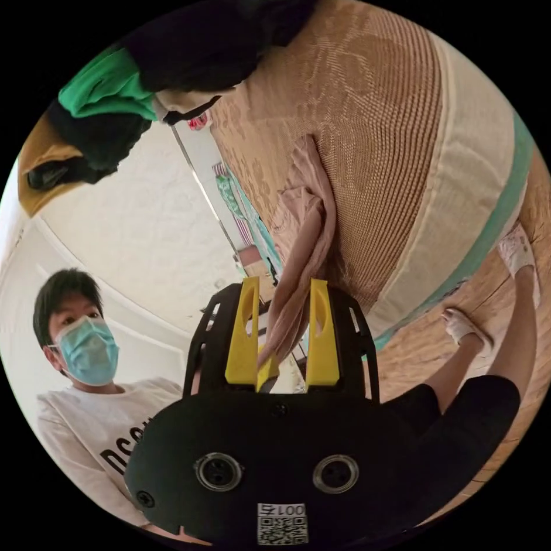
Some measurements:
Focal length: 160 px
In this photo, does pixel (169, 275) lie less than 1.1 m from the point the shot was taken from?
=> No
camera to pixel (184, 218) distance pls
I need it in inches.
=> 81.1 in
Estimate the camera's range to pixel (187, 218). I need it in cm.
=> 208.0 cm
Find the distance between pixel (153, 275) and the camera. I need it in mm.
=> 2494 mm
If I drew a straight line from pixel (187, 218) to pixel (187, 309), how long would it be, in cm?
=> 235.0 cm
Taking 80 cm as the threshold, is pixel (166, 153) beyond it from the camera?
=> Yes
